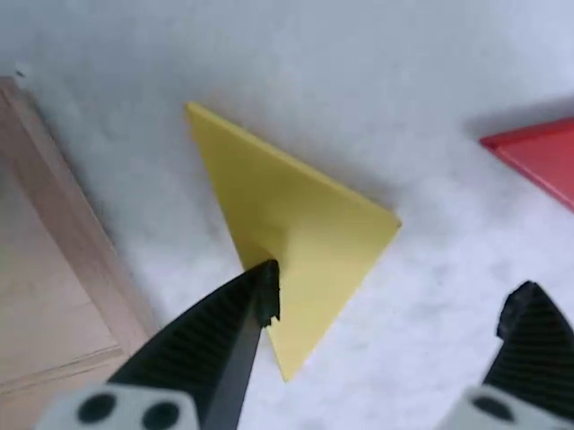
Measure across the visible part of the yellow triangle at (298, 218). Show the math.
Actual size ≈ 3.9 cm
Edges: (235, 242), (359, 195)
Size in pixels = √((359 - 235)² + (242 - 195)²) = 133 px
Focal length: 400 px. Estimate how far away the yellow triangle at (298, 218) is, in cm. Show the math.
Depth = focal length · actual size / size in pixels = 400 · 3.9 / 133 = 11.7 cm
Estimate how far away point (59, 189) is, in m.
0.11
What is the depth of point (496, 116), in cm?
11.4
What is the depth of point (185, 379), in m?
0.08
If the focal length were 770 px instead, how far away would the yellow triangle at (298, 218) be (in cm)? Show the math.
Depth = focal length · actual size / size in pixels = 770 · 3.9 / 133 = 22.6 cm
